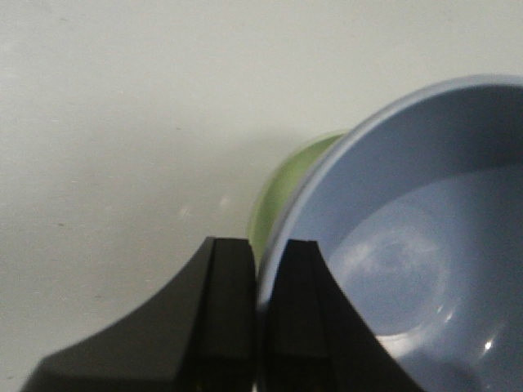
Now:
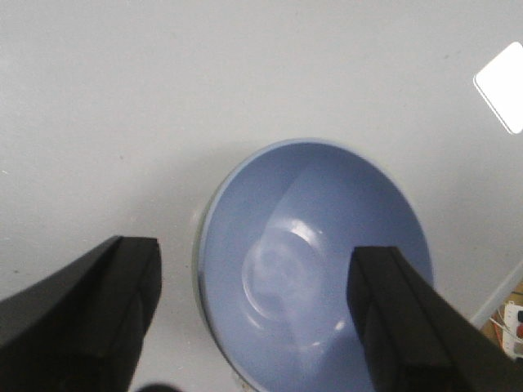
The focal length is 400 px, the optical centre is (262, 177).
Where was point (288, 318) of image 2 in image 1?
hidden
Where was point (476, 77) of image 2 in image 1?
hidden
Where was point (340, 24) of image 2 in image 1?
[384, 31]
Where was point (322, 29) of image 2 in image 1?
[368, 35]
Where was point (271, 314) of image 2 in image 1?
hidden
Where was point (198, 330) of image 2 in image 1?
hidden
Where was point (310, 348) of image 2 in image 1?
hidden
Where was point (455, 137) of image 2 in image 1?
hidden
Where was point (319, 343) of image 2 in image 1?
hidden
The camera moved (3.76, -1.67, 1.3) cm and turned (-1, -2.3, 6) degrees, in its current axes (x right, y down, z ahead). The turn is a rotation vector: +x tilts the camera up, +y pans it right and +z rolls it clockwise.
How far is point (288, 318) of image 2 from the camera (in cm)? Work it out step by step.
Match in image 1: hidden, so can't triangulate
Depth by eye ≈ 25.7 cm
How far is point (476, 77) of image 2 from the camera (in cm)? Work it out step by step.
Match in image 1: hidden, so can't triangulate
Depth by eye ≈ 31.8 cm
